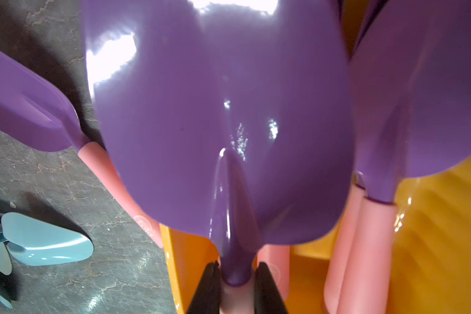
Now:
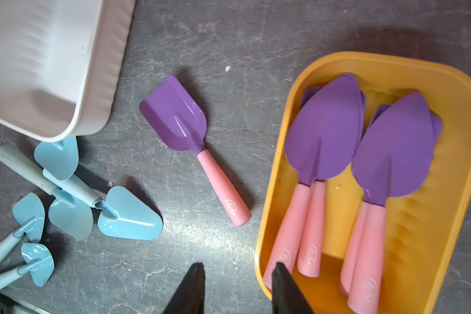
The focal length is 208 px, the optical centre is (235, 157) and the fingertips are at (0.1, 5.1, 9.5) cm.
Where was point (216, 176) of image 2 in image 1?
[114, 183]
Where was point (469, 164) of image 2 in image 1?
out of view
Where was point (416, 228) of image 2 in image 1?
[450, 224]
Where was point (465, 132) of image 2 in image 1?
out of view
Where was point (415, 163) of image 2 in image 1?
[467, 106]
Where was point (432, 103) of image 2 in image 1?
out of view
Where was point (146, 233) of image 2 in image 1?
[76, 255]
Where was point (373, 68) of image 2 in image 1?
out of view
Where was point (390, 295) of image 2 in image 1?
out of view
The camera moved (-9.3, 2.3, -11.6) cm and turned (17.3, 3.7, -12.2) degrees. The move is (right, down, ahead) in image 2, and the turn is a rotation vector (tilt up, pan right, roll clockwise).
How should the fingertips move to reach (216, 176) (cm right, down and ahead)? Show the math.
Match in image 1: (114, 183)
Lens distortion: small
Without the rotation = (114, 183) rotated by (-17.3, -3.7, 12.2) degrees = (76, 221)
Parallax in x = 76 - 216 = -140 px
Pixels from centre = 76 - 235 = -159 px
Depth = (focal length * move right - pixels from centre * move ahead) / parallax = (208 * (-9.3) - (-159) * (-11.6)) / (-140) = (-1934.4 - 1844.4) / (-140) = -3778.8 / (-140) = 27.0 cm
Right of the camera: about -2.4 cm
Down from the camera: about 2.2 cm
From the fingertips = (right, down, depth) - fingertips = (-2.4, 2.2, 27.0) - (0.1, 5.1, 9.5) = (-2.5, -2.9, 17.5) cm
Is that point where the fingertips would close? no
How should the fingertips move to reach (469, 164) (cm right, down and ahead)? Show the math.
Match in image 1: out of view, so can't triangulate
Estimated depth: about 18.0 cm
Right of the camera: about 20.4 cm
Down from the camera: about 0.6 cm
From the fingertips = (right, down, depth) - fingertips = (20.4, 0.6, 18.0) - (0.1, 5.1, 9.5) = (20.3, -4.5, 8.5) cm
Is that point where the fingertips would close? no
